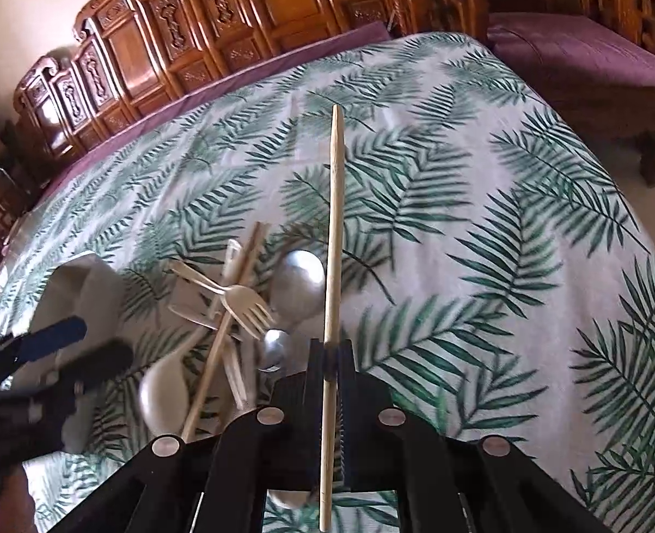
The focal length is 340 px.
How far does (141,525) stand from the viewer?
42mm

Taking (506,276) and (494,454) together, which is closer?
(494,454)

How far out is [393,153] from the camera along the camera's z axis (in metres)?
0.308

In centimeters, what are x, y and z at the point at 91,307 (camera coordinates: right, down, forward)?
(-23.0, 4.0, 26.8)

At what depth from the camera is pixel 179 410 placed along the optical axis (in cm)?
20.4

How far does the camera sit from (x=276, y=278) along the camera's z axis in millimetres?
253

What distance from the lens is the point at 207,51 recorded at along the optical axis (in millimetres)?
1048

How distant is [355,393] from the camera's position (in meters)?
0.092

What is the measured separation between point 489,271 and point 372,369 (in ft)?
0.331

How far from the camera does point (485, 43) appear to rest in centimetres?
54.7

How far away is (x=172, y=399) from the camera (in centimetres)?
20.6

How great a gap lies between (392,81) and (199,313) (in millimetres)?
381

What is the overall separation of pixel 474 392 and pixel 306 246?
17.0 cm

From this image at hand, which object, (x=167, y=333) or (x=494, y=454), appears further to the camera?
(x=167, y=333)

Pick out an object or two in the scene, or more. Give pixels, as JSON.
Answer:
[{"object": "pale wooden chopstick", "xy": [334, 228]}]

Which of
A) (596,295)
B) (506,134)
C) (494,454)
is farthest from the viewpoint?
(506,134)

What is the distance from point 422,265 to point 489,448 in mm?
169

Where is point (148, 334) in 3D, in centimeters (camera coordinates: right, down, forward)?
(-16.5, 6.3, 27.4)
